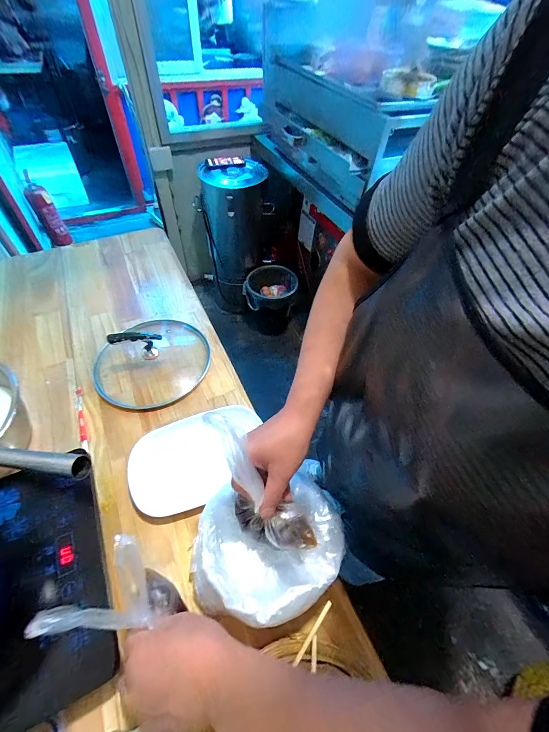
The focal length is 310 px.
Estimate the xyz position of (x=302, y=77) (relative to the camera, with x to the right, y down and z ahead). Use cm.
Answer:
(8.4, -86.9, 93.8)

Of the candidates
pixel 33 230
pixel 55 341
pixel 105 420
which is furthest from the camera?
pixel 33 230

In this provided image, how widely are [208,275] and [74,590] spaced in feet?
5.171

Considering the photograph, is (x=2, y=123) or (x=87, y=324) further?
(x=2, y=123)

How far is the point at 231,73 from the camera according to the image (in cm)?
141.4

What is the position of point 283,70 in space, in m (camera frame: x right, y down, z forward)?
(0.028, -0.902, 0.948)

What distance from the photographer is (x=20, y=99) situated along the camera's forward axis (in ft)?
4.212

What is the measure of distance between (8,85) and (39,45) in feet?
0.997

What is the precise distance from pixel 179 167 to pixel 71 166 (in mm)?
807

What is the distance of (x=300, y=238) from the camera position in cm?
145.0

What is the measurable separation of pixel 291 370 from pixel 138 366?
43.25 inches

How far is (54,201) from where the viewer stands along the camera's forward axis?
5.680ft

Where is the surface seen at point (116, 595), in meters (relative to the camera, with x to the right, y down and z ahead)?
(-0.153, 0.222, 0.301)

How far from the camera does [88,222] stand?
197.0 cm

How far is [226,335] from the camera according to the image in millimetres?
1793

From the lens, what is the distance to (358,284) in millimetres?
350

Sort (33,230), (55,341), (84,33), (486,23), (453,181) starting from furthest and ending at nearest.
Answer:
(33,230) > (84,33) > (486,23) > (55,341) > (453,181)

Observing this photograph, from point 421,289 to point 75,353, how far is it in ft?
2.226

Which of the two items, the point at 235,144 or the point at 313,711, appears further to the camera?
the point at 235,144

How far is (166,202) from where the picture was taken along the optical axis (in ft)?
4.744

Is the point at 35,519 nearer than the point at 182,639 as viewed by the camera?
No

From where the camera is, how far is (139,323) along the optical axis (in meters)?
0.731

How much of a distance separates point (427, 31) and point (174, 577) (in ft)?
4.527
